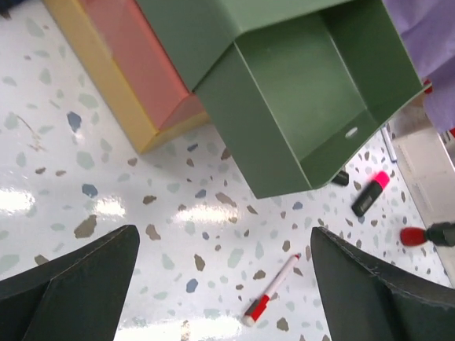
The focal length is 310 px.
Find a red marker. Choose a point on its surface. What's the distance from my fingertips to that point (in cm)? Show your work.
Where the fingertips would meet: at (223, 230), depth ~ 14.8 cm
Red marker: at (259, 306), depth ~ 35.7 cm
Ahead = object depth - fingertip depth = 35.7 - 14.8 = 20.9 cm
Right of the fingertips ~ 3.0 cm
Down from the fingertips ~ 12.4 cm
Total distance = sqrt(ahead**2 + right**2 + down**2) = sqrt(20.9**2 + 3.0**2 + 12.4**2) = 24.5 cm
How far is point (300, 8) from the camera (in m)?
0.18
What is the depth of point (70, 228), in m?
0.29
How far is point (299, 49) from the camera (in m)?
0.28
